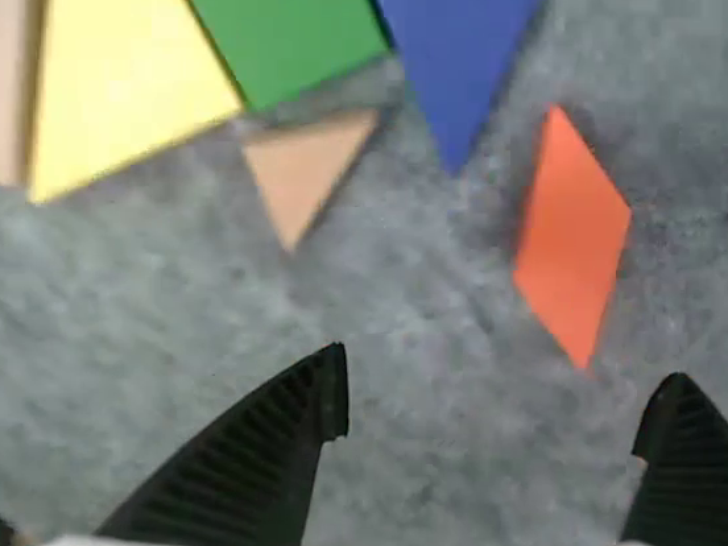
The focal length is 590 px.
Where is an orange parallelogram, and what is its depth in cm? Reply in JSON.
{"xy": [573, 234], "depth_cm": 15.8}
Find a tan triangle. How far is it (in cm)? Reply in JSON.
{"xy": [302, 172], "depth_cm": 15.6}
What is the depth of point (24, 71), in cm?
14.6
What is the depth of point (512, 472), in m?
0.21
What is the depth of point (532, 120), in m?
0.15
